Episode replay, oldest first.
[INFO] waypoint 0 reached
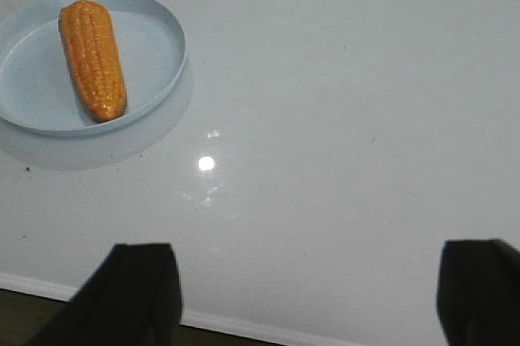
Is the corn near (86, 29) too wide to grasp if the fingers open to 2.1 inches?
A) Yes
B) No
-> B
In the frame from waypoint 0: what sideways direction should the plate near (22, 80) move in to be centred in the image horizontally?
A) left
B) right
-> B
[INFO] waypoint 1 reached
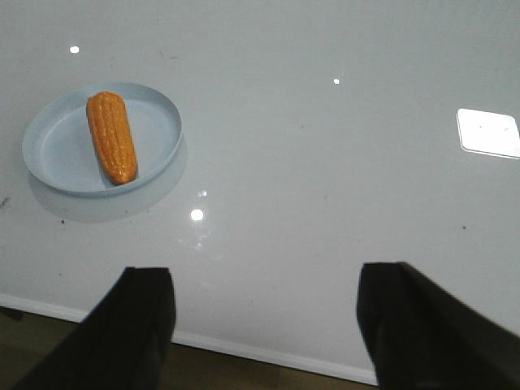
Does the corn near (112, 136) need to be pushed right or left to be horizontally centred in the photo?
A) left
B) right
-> B
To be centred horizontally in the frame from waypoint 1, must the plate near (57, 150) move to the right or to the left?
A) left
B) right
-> B
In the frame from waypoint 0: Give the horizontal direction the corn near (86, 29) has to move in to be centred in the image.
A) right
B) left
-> A
